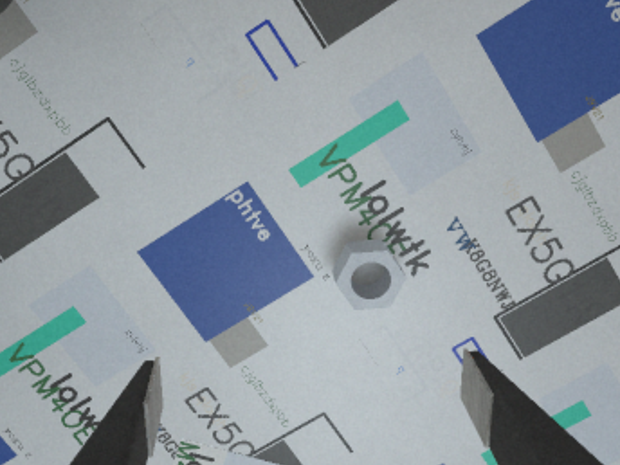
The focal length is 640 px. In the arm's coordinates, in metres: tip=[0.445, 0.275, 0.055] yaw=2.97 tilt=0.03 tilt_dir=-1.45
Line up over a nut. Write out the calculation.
Nut: pixel (372, 291)
Spot straight below the gripper: (286, 194)
Error right in the picture: about 0.036 m
Error up in the picture: about -0.043 m
Picture right, in the arm's axes = (cos(yaw), sin(yaw)) = (cos(2.97), sin(2.97)) = (-0.985, 0.171)
Picture up, in the arm's axes = (-sin(yaw), cos(yaw)) = (-0.171, -0.985)
Move = error right * picture right + error up * picture up = 0.036 * (-0.985, 0.171) + (-0.043) * (-0.171, -0.985) = (-0.028, 0.049) m
Goal = tip + move = (0.445, 0.275) + (-0.028, 0.049) = (0.417, 0.324) m
Distance to move = sqrt((-0.028)^2 + 0.049^2) = 0.056 m
Lined up to begin with (within 0.02 m)? 0.056 >= 0.02, so no
